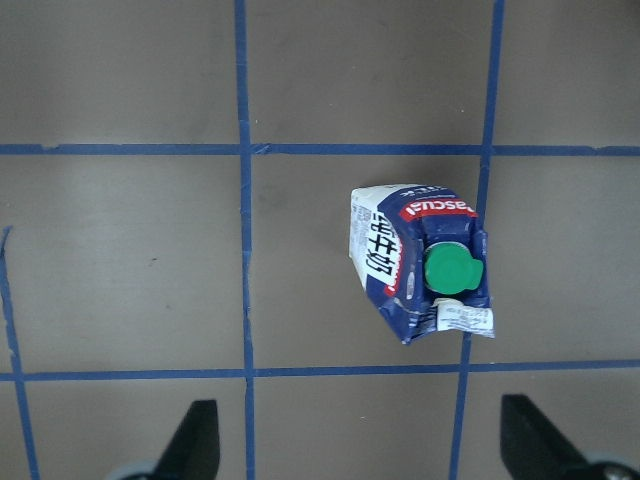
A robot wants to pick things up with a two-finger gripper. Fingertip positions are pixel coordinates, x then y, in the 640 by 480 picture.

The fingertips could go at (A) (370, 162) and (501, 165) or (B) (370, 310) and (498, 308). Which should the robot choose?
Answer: B

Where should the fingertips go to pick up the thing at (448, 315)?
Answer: [[375, 327], [494, 279]]

